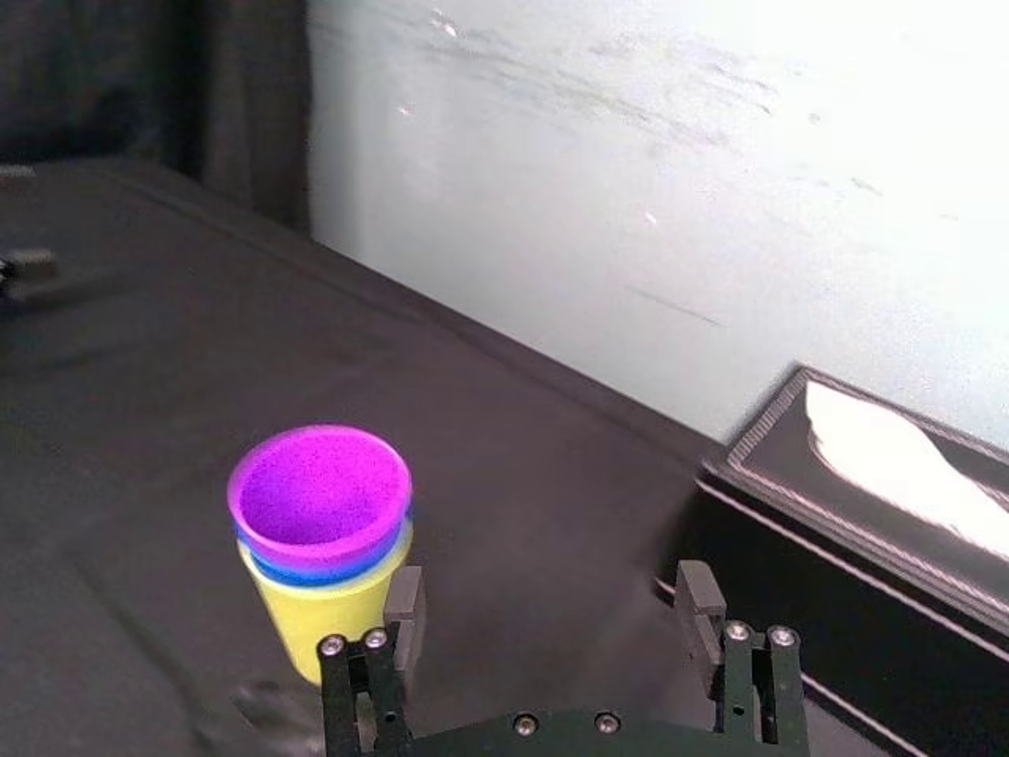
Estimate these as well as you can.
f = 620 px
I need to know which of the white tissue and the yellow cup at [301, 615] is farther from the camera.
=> white tissue
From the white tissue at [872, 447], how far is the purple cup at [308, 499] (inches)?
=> 9.8
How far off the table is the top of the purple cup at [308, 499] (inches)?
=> 4.2
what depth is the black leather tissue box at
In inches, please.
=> 9.6
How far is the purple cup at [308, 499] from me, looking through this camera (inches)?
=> 10.3
